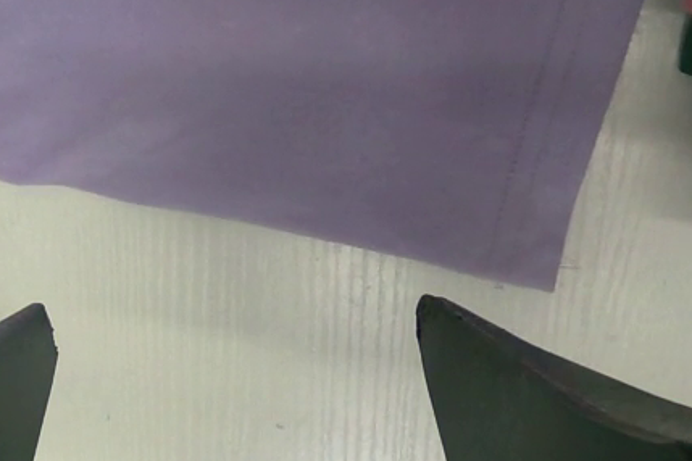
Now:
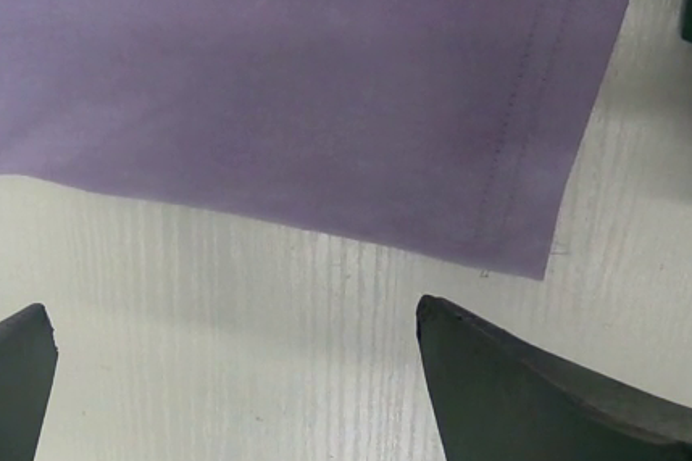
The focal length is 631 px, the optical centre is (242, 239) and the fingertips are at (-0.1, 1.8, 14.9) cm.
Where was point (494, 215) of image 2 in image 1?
[508, 230]
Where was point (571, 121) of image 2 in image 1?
[580, 144]
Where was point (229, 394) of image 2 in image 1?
[251, 401]
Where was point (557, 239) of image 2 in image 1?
[566, 254]
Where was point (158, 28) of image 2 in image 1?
[200, 53]
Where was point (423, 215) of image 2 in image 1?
[441, 229]
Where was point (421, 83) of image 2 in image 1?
[441, 107]
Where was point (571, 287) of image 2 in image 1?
[580, 301]
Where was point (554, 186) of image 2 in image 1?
[563, 204]
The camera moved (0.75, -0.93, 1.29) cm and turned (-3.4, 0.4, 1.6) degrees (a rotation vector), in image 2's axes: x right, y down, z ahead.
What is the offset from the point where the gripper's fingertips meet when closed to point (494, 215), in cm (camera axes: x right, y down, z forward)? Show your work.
Same point in image 1: (508, 230)
Lens distortion: small
Without the rotation = (508, 230) rotated by (3.4, -0.4, -1.6) degrees = (503, 185)
Disparity in y = 185 - 215 = -30 px
Pixels from centre = 185 - 239 = -54 px
Depth = (focal length * move down - pixels from centre * move ahead) / disparity = (631 * (-0.93) - (-54) * 1.29) / (-30) = (-586.83 - (-69.66)) / (-30) = -517.17 / (-30) = 17.2 cm
Right of the camera = (x - centre x) * depth / focal length = (494 - 242) * 17.2 / 631 = 6.9 cm
Down from the camera = (y - centre y) * depth / focal length = (215 - 239) * 17.2 / 631 = -0.7 cm
Offset = (right, down, depth) - fingertips = (6.9, -0.7, 17.2) - (-0.1, 1.8, 14.9) = (7.0, -2.5, 2.3) cm
Between the fingers? no
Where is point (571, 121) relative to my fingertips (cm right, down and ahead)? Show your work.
Same point in image 1: (580, 144)
Lens distortion: small
Without the rotation = (580, 144) rotated by (3.4, -0.4, -1.6) degrees = (575, 96)
Disparity in y = 96 - 121 = -25 px
Pixels from centre = 96 - 239 = -143 px
Depth = (focal length * move down - pixels from centre * move ahead) / disparity = (631 * (-0.93) - (-143) * 1.29) / (-25) = (-586.83 - (-184.47)) / (-25) = -402.36 / (-25) = 16.1 cm
Right of the camera = (x - centre x) * depth / focal length = (571 - 242) * 16.1 / 631 = 8.4 cm
Down from the camera = (y - centre y) * depth / focal length = (121 - 239) * 16.1 / 631 = -3.0 cm
Offset = (right, down, depth) - fingertips = (8.4, -3.0, 16.1) - (-0.1, 1.8, 14.9) = (8.5, -4.8, 1.2) cm
Between the fingers? no
